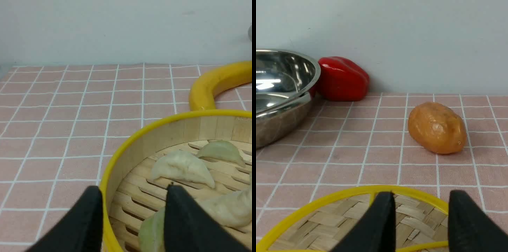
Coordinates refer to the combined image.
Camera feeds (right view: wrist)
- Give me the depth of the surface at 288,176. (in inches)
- 15.6 in.
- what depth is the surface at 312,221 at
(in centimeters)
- Around 32.1 cm.
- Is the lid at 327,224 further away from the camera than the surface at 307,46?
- No.
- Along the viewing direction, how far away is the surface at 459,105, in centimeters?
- Estimated at 52.0 cm.
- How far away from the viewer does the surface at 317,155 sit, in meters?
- Roughly 0.430 m.
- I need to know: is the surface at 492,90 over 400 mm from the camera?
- Yes.
